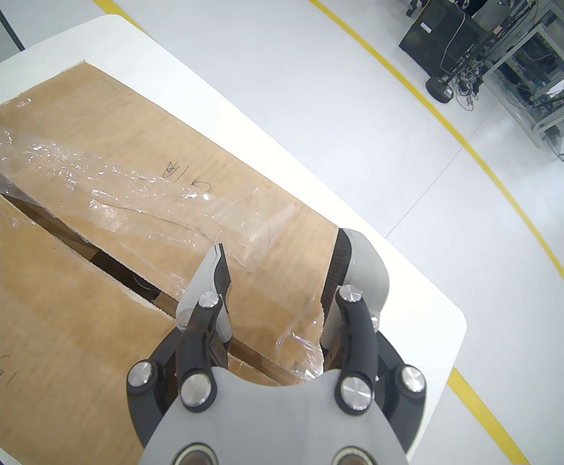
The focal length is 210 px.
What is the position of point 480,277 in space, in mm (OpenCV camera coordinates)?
(1192, 246, 1251)

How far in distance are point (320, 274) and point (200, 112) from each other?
0.39 metres

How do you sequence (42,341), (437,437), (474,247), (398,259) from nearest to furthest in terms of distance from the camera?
(42,341) → (398,259) → (437,437) → (474,247)

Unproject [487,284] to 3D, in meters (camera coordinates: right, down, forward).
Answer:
(1.244, 0.289, 1.252)

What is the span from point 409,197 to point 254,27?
1.53 metres

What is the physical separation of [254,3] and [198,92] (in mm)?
1775

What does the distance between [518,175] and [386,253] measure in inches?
91.09

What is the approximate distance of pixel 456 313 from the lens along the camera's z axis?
1.271 feet

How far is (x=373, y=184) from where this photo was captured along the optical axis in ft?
4.09

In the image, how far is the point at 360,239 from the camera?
3.85 inches

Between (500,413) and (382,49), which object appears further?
(382,49)

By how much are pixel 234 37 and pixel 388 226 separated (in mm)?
1521

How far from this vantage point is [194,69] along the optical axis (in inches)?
45.70

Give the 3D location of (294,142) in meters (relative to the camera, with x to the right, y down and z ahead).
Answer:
(0.077, -0.513, 1.196)

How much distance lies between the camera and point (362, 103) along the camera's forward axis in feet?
4.68

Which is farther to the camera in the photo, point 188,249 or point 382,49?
point 382,49

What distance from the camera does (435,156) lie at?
1.46 metres

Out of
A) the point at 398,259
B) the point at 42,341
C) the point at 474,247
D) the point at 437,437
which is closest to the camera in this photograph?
the point at 42,341

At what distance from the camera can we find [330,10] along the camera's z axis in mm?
1671

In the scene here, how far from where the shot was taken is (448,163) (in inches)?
58.25

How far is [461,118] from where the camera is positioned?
5.603ft

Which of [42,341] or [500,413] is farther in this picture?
[500,413]

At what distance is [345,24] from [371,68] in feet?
1.69
